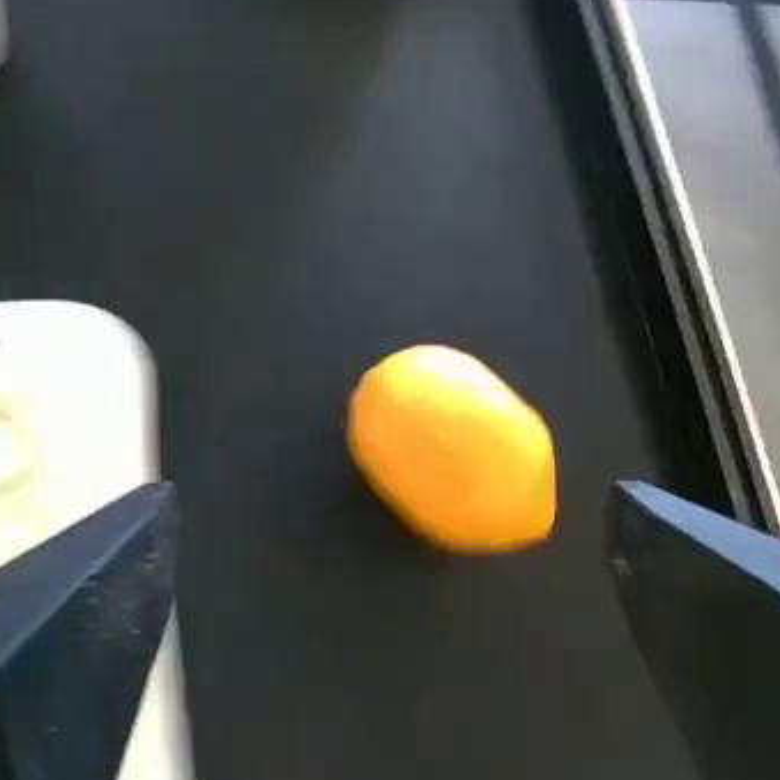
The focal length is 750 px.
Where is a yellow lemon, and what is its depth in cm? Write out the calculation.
Location: (447, 433)
Endpoints: (372, 368), (541, 537)
Size in the image = √((541 − 372)² + (537 − 368)²) = 239 px
True size ≈ 7.8 cm
Depth = focal length × true size ÷ size in the image = 750 × 7.8 ÷ 239 = 24.5 cm
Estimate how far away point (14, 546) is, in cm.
23.7
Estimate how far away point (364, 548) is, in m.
0.289
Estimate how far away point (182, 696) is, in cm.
26.2
